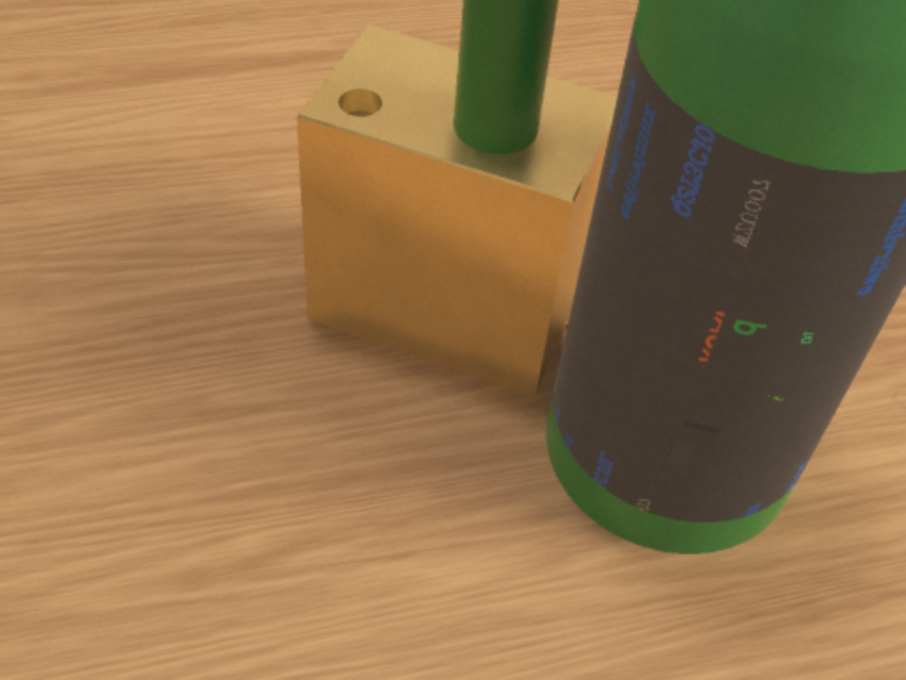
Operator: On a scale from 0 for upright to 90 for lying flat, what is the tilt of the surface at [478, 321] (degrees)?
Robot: 0 deg
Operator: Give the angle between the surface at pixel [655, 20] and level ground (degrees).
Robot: 90 deg
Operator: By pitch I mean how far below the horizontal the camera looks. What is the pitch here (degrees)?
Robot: 50 deg
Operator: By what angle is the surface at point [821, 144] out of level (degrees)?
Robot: 90 deg
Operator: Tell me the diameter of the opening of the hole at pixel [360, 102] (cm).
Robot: 1.0 cm
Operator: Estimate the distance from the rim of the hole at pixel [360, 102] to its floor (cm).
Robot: 0.7 cm
